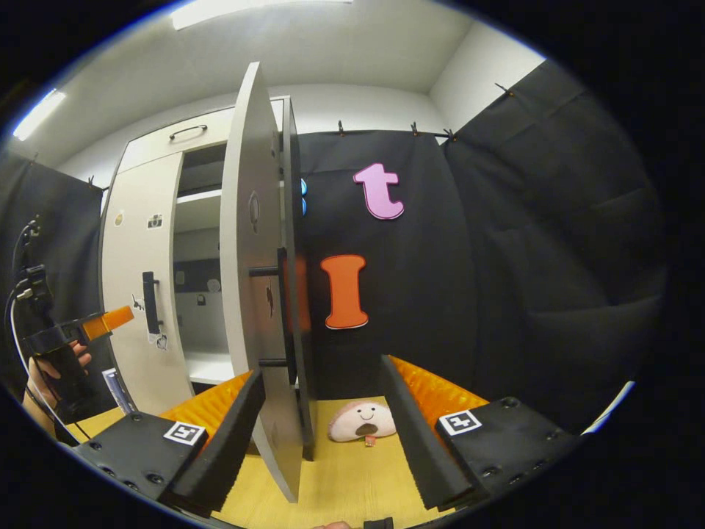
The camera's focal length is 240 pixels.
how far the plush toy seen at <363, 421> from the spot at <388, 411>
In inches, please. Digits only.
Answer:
3.0
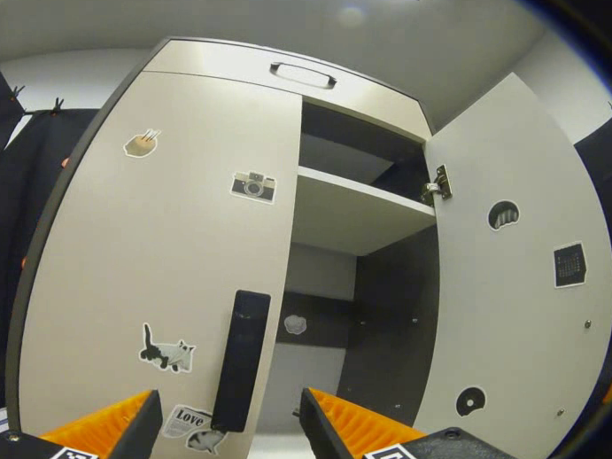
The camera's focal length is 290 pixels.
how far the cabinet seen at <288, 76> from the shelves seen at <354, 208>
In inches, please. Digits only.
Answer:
11.0
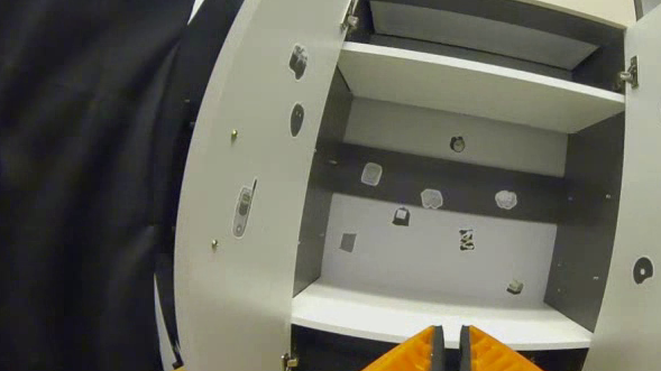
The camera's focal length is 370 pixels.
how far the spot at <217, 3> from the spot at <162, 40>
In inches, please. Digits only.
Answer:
8.4
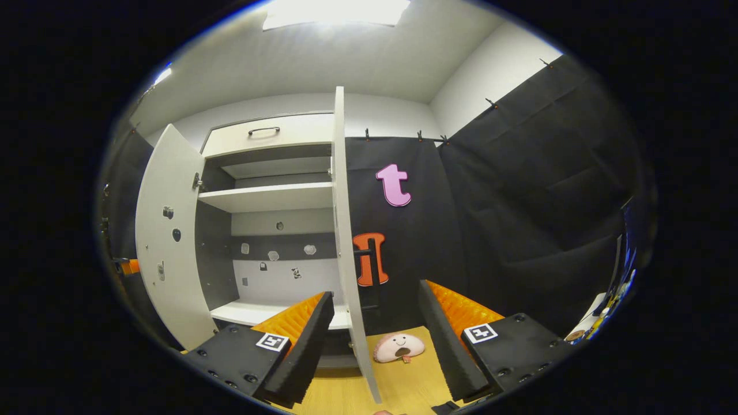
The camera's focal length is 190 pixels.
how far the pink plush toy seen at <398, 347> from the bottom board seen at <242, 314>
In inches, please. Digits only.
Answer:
22.0
